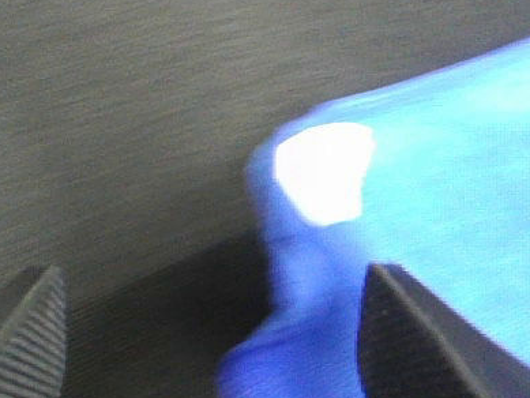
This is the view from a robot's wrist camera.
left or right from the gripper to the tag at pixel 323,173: Right
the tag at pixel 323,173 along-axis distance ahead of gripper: 3.7in
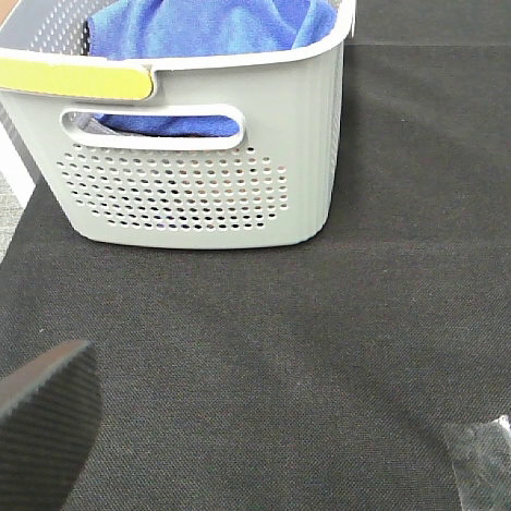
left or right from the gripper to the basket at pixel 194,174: Left
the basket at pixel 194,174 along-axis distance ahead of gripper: 11.8in
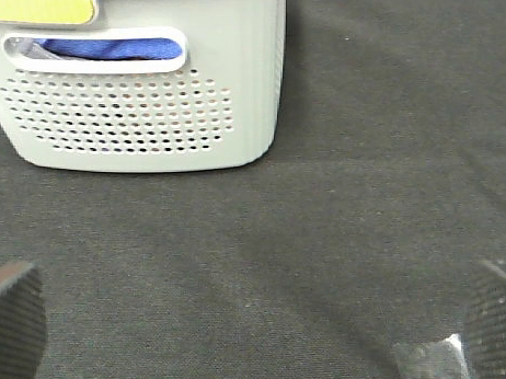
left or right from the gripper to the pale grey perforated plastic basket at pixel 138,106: Left
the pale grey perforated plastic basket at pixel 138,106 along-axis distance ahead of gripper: 11.9in
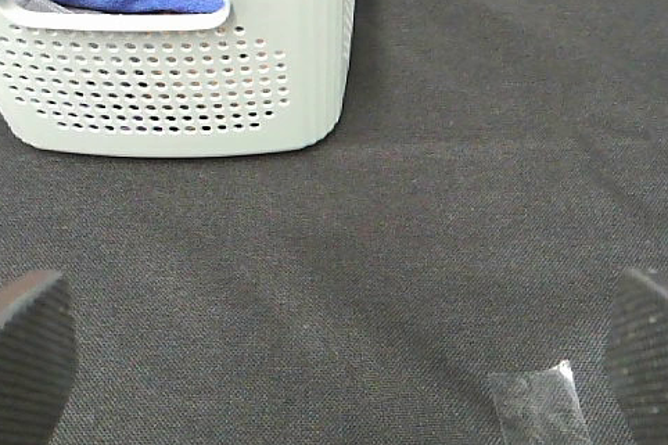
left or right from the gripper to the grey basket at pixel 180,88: Left
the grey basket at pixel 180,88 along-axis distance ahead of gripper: 12.1in
